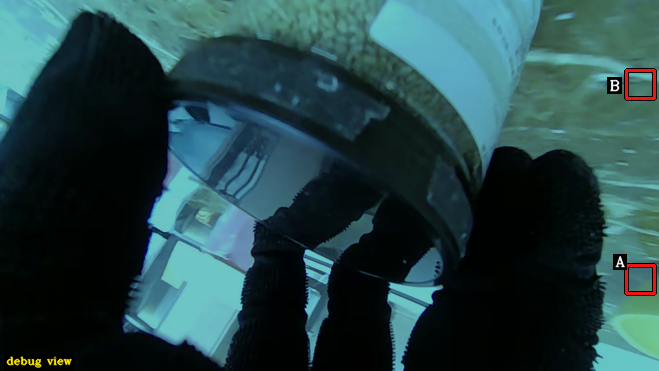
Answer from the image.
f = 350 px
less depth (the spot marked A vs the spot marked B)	The spot marked B
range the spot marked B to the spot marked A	17.6 centimeters
